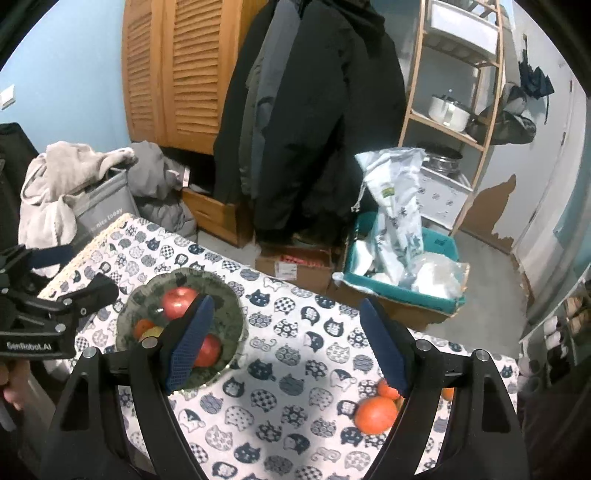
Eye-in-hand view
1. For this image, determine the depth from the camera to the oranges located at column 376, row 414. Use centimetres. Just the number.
23.7
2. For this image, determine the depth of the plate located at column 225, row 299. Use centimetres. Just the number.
42.3
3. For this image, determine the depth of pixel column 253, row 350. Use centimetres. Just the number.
34.5
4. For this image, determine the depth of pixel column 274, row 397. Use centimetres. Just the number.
28.4
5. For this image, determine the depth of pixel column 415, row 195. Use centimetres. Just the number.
57.1
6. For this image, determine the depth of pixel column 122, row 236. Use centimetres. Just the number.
50.8
